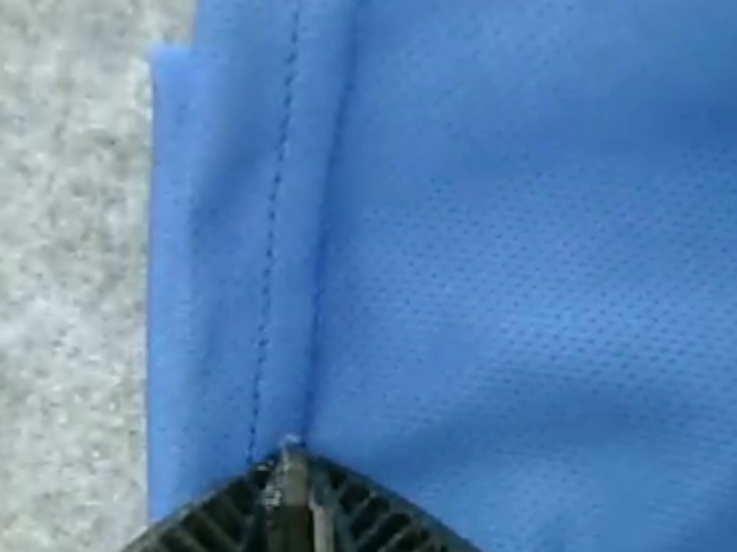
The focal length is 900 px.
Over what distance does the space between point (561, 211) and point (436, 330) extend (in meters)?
0.024

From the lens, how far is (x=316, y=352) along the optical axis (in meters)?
0.125

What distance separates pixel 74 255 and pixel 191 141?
0.073 ft

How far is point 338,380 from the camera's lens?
125 mm

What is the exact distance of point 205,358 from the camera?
12.4cm

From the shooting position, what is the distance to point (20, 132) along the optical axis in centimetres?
12.2

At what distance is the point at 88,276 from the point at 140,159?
0.018 metres

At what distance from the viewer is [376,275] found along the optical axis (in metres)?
0.125

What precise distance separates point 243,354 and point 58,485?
0.105 feet

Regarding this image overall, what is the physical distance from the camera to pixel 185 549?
0.337ft

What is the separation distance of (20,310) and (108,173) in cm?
2.2

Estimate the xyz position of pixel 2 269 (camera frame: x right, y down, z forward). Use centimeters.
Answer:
(-5.0, -0.1, 12.3)

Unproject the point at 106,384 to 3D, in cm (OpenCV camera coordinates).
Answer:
(-3.6, 1.5, 12.4)

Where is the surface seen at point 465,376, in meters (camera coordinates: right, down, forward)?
(0.014, 0.014, 0.126)

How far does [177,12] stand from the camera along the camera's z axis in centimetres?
12.2

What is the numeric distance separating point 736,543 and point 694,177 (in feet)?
0.170

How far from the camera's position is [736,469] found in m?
0.128

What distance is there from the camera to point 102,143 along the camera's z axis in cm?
12.2
